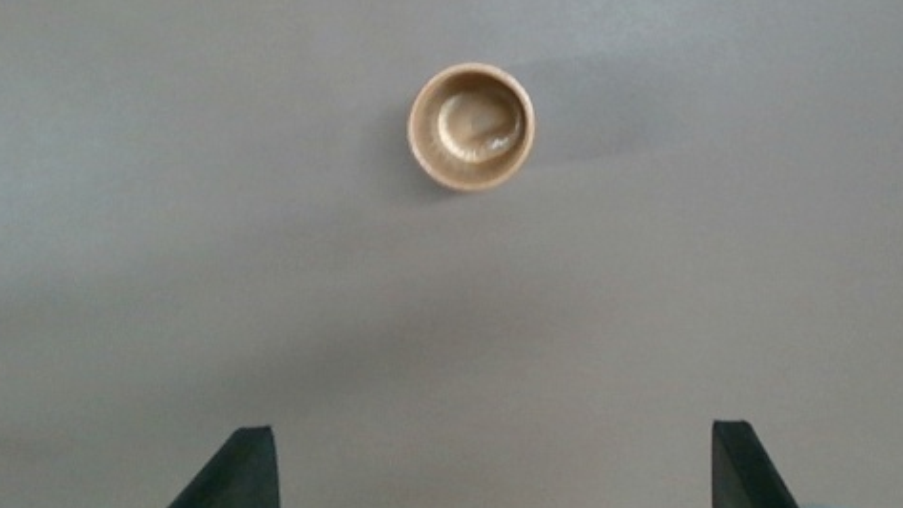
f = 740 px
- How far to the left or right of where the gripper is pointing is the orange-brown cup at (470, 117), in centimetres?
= left 4.3
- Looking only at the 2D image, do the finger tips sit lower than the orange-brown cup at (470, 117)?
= yes
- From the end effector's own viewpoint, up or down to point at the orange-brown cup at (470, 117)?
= up
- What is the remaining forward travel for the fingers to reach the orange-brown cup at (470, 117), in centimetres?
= 42.7
